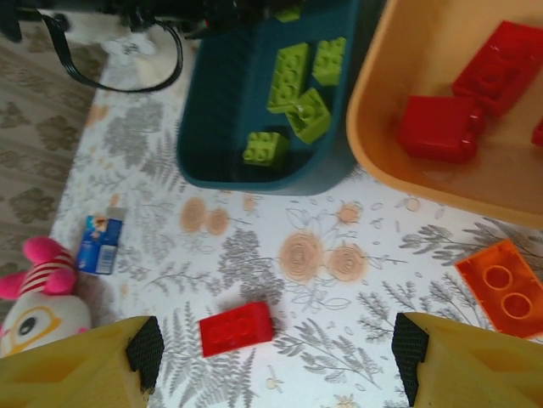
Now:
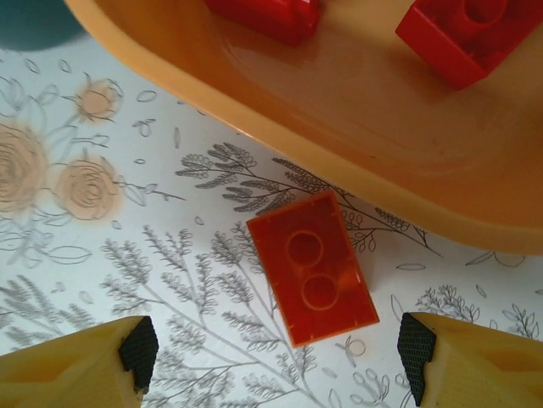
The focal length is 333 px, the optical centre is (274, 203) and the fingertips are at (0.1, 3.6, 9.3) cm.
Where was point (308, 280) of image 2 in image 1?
[505, 298]
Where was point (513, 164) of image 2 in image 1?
out of view
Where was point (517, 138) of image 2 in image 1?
out of view
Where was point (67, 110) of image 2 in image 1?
[332, 220]
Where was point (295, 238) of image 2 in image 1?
[489, 271]
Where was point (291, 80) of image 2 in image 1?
[465, 182]
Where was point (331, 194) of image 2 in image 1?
[508, 240]
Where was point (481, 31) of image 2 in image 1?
out of view
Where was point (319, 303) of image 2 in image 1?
[517, 313]
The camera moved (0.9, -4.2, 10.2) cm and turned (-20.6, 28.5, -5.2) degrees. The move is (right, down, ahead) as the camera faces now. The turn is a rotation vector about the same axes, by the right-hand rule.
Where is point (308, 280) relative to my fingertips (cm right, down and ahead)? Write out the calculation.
Same point in image 1: (505, 298)
Lens distortion: small
With the camera's turn undone = (505, 298) rotated by (20.6, -28.5, 5.2) degrees = (303, 178)
Shift in y = 178 - 280 = -102 px
Pixels from centre = 178 - 203 = -25 px
Depth = (focal length × move down - pixels from centre × move ahead) / shift = (333 × (-4.2) - (-25) × 10.2) / (-102) = (-1398.6 - (-255)) / (-102) = -1143.6 / (-102) = 11.2 cm
Right of the camera = (x - centre x) × depth / focal length = (308 - 274) × 11.2 / 333 = 1.1 cm
Down from the camera = (y - centre y) × depth / focal length = (280 - 203) × 11.2 / 333 = 2.6 cm
Offset = (right, down, depth) - fingertips = (1.1, 2.6, 11.2) - (0.1, 3.6, 9.3) = (1.0, -1.0, 1.9) cm
If I closed now, would that point be between the fingertips? no
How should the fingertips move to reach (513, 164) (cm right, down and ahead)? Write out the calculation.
Same point in image 1: out of view, so can't triangulate
Depth ≈ 11.1 cm
Right of the camera = (x - centre x) × depth / focal length = (513 - 274) × 11.1 / 333 = 8.0 cm
Down from the camera = (y - centre y) × depth / focal length = (164 - 203) × 11.1 / 333 = -1.3 cm
Offset = (right, down, depth) - fingertips = (8.0, -1.3, 11.1) - (0.1, 3.6, 9.3) = (7.9, -4.9, 1.8) cm
If I closed now, would that point be between the fingertips? no
